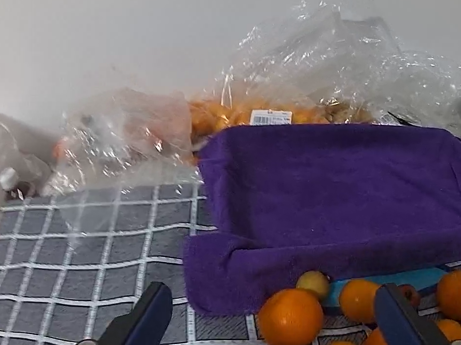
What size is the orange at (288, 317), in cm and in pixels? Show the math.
Real size ≈ 3.8 cm
Edge pixels: (267, 300), (314, 339)
Size in the image = √((314 - 267)² + (339 - 300)²) = 61 px
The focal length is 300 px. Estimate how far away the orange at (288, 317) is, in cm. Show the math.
Distance = focal length × real size / size in the image = 300 × 3.8 / 61 = 18.7 cm
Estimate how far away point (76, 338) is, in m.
0.174
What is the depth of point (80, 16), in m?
0.322
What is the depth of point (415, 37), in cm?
43.7
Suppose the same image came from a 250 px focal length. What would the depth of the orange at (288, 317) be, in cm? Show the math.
Distance = focal length × real size / size in the image = 250 × 3.8 / 61 = 15.6 cm
